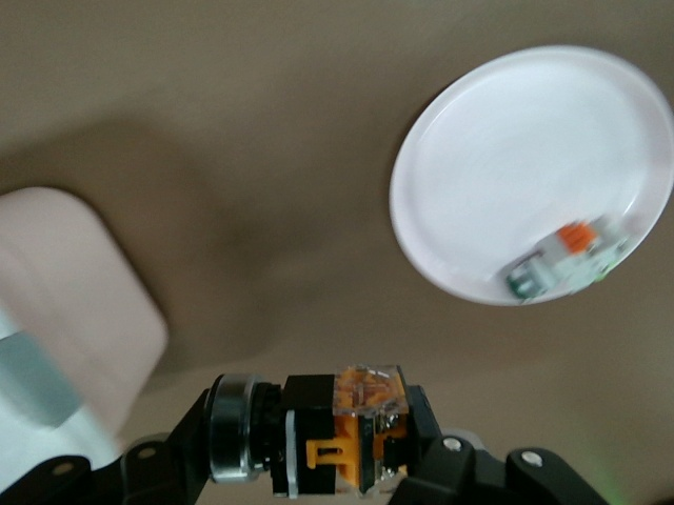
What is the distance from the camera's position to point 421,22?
0.837 feet

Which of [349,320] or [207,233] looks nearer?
[207,233]

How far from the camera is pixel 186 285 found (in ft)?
1.262

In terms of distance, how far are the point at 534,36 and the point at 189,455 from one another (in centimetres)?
28.7

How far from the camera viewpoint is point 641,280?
0.320 metres

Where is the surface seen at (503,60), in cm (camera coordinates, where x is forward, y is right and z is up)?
(24.8, 10.1, 11.9)

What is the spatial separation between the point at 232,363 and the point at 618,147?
0.387m

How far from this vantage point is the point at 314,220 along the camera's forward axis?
0.334 m

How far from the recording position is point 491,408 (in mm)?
410

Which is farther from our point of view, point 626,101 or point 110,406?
point 110,406

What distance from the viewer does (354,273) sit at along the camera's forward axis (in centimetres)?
35.3

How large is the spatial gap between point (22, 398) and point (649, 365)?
0.476 m

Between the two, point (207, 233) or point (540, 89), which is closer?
point (540, 89)

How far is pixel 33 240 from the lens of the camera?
0.285m

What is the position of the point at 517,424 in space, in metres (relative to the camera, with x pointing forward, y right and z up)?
(0.416, 0.183, -0.175)

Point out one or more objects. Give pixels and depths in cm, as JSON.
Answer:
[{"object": "orange switch", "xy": [348, 429], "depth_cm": 12.1}, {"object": "small green-and-white component", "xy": [557, 264], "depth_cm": 29.0}]

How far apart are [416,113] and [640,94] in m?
0.135

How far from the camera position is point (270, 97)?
291mm
